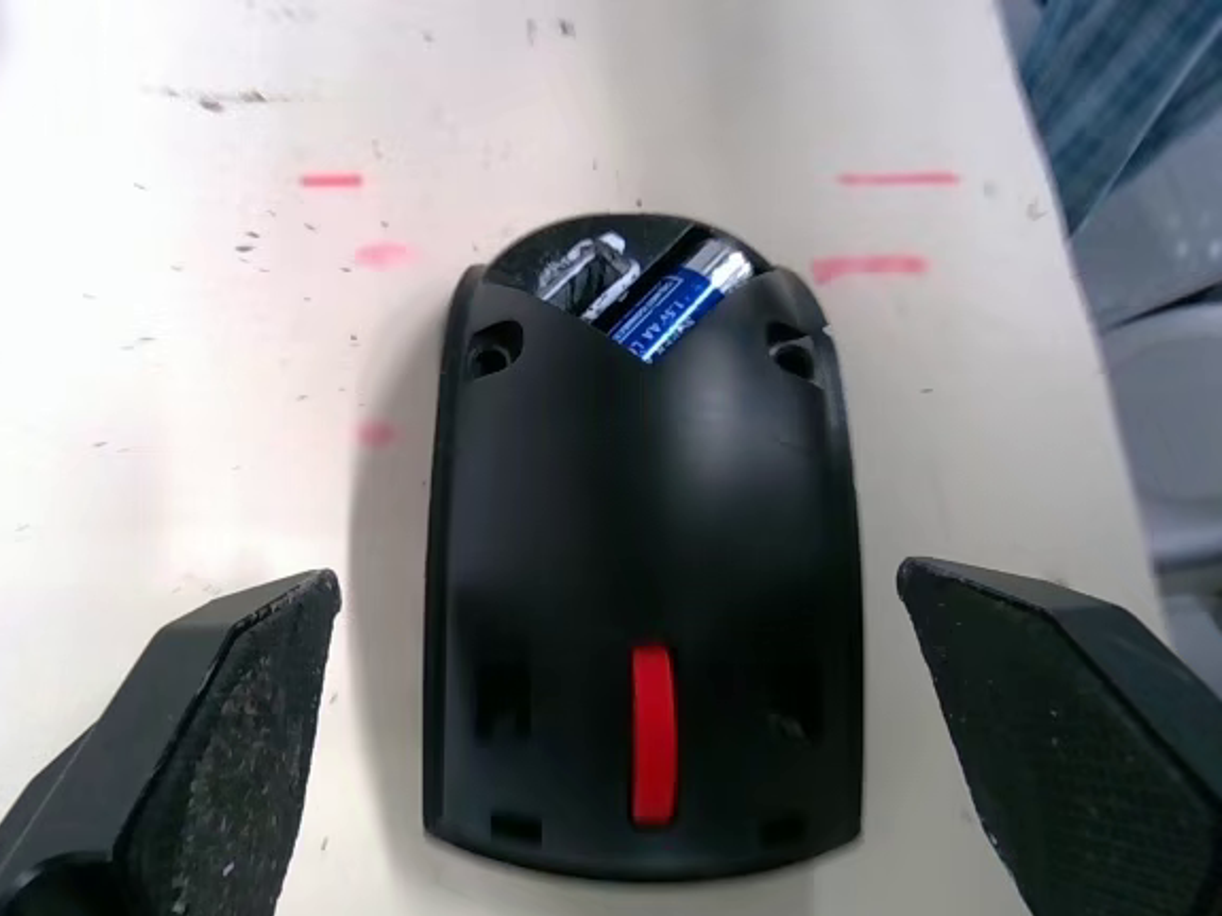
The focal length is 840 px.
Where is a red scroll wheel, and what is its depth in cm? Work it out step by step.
Location: (651, 734)
Endpoints: (654, 645), (654, 825)
Size in the image = 825 − 645 = 180 px
True size ≈ 2.1 cm
Depth = focal length × true size ÷ size in the image = 840 × 2.1 ÷ 180 = 9.8 cm
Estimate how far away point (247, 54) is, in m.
0.167
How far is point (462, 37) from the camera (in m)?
0.170
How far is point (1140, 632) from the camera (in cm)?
7.0
